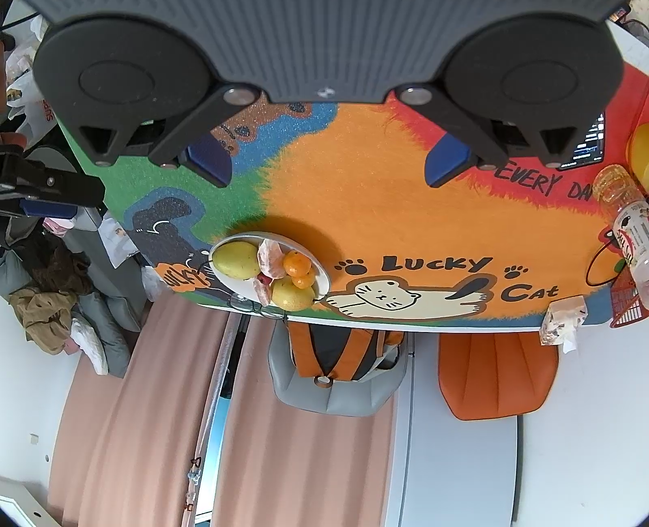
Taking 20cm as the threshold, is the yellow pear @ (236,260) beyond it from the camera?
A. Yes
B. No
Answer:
A.
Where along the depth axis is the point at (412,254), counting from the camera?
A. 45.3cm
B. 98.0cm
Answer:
A.
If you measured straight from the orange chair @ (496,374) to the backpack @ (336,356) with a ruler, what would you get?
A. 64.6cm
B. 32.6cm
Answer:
A.
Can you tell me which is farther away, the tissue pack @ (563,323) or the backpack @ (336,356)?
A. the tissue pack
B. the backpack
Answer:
B.
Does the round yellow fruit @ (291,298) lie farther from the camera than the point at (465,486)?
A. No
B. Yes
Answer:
A.
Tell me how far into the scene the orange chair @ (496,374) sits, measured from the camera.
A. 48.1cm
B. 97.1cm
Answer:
B.
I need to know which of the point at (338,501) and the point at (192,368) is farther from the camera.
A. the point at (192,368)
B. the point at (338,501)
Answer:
A.
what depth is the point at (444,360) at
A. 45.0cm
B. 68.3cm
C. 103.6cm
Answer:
C.
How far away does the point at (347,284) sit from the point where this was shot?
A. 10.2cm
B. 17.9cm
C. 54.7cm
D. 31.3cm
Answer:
C.
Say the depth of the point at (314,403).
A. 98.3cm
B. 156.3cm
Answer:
A.
